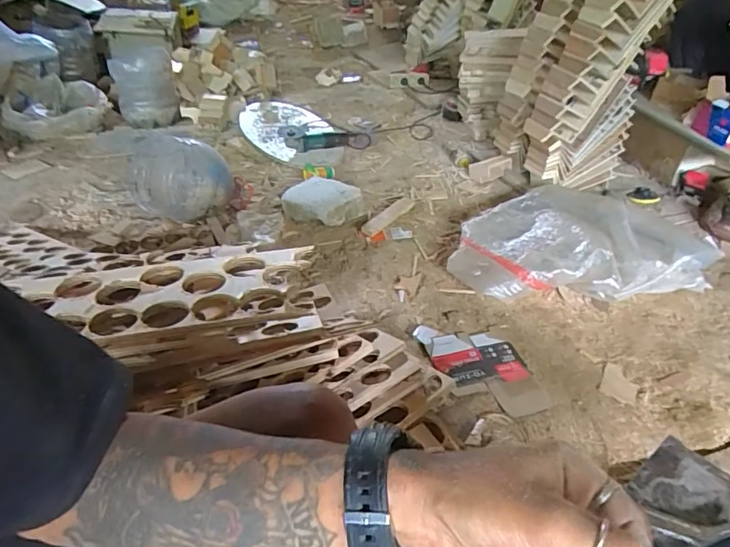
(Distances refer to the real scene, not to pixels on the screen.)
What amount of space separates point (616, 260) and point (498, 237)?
32.5cm

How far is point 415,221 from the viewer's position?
1580mm

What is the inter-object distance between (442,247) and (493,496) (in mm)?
1266

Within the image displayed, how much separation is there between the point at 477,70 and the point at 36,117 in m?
1.981

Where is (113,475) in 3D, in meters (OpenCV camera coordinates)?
(-0.144, 0.116, 0.279)

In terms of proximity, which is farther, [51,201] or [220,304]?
[51,201]

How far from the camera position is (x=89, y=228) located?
5.457 ft

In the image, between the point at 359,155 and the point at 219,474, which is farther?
the point at 359,155

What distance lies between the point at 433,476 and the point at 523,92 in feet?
5.472

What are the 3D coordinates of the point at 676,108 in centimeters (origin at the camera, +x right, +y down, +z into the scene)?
(109.9, -58.4, 171.9)

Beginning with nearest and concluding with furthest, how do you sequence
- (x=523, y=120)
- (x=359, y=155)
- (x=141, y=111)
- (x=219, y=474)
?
(x=219, y=474), (x=523, y=120), (x=359, y=155), (x=141, y=111)

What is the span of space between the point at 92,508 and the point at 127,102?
2649mm

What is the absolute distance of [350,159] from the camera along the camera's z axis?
6.715 ft

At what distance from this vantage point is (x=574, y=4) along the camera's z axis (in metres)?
1.455

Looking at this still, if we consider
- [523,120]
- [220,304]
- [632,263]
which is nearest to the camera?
[220,304]

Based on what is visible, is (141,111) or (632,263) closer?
(632,263)

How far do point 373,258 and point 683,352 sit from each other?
31.76 inches

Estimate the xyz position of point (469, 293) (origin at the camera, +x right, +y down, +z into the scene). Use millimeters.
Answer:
(277, 52, 1294)

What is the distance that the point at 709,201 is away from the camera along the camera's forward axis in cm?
166.0

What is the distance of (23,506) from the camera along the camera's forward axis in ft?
0.865

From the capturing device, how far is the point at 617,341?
3.902 feet

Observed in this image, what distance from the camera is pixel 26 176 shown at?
79.11 inches

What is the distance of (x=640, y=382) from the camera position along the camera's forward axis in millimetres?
1088
